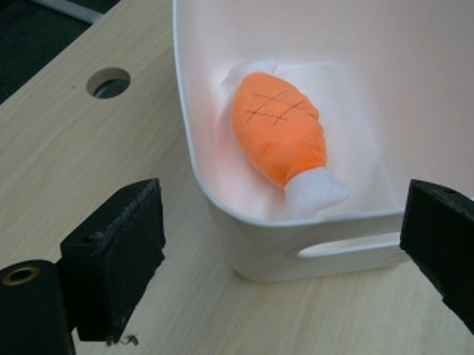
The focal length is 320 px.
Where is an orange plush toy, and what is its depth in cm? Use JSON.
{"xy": [277, 129], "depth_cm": 27.9}
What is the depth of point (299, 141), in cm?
27.4
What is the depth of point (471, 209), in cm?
7.8
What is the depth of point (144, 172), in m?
0.308
